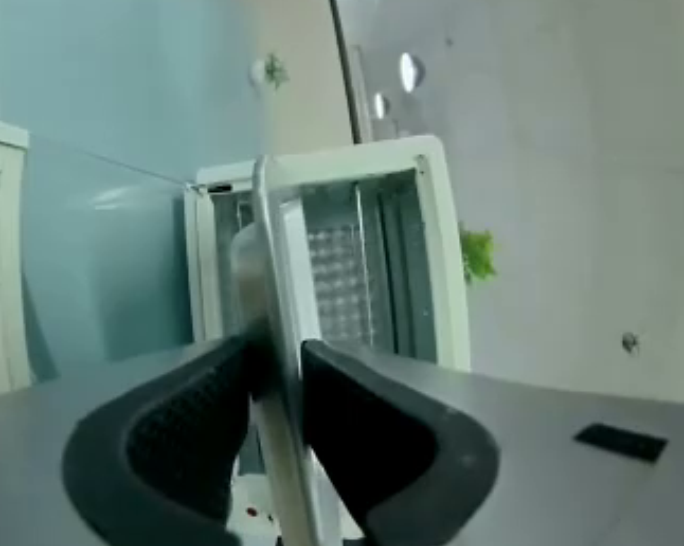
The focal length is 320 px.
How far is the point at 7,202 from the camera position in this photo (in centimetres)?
9.6

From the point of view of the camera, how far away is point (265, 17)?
0.705m

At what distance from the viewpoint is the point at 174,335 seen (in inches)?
10.49

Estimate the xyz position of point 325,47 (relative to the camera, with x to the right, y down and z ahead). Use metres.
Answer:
(-0.023, -0.627, 0.753)

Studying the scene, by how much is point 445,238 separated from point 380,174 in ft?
0.281

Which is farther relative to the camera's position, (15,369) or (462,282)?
(462,282)

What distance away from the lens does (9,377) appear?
0.333 ft

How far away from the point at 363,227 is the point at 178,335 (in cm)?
33.2

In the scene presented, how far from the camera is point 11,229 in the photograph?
101 mm

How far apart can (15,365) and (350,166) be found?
0.946ft

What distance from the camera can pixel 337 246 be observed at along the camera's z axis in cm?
52.5

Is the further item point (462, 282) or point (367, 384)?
point (462, 282)

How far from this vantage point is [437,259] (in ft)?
0.999

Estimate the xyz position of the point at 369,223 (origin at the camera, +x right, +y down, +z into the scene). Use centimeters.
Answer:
(4.6, -7.9, 52.0)

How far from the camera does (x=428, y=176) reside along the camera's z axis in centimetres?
29.2

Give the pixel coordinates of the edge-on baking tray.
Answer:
[270,250]

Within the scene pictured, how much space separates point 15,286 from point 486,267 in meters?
0.484
